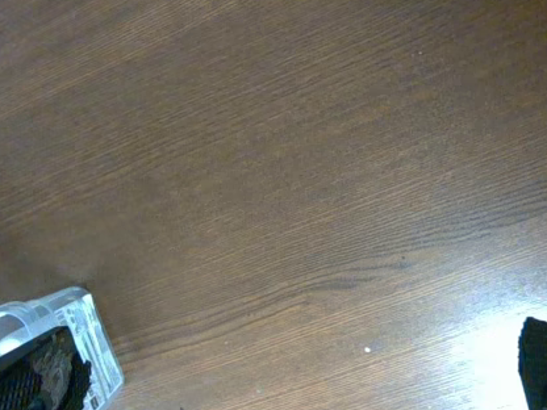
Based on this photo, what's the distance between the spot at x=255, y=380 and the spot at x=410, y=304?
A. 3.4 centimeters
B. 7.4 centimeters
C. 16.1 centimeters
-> C.
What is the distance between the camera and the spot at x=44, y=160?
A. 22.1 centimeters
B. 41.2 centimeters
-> B.
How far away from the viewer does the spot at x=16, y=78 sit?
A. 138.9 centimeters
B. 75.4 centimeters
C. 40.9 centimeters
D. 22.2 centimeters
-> C.
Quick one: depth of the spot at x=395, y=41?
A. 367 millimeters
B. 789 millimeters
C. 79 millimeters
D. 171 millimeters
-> A.
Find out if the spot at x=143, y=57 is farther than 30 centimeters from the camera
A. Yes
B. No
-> A.
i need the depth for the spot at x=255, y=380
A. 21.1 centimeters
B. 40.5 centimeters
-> B.
